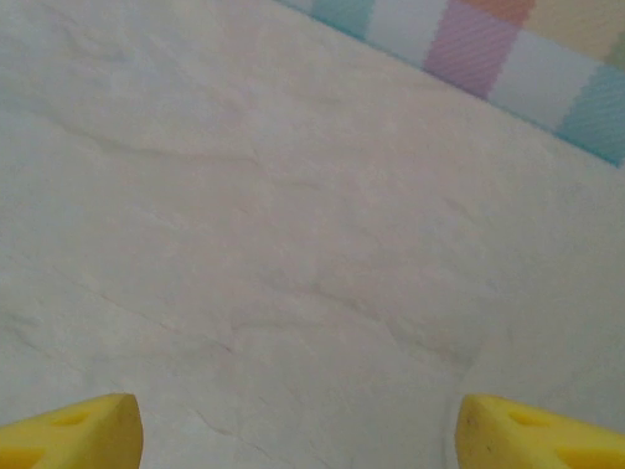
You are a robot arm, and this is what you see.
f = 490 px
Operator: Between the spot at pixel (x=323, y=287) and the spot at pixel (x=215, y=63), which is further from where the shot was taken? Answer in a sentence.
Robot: The spot at pixel (x=215, y=63) is farther.
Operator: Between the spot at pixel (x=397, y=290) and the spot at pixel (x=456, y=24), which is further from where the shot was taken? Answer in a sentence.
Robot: The spot at pixel (x=456, y=24) is farther.
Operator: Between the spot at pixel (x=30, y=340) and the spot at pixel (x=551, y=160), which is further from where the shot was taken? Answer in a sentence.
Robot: The spot at pixel (x=551, y=160) is farther.
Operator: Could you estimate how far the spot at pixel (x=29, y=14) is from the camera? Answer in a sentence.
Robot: The camera is 53.8 cm from the spot at pixel (x=29, y=14).
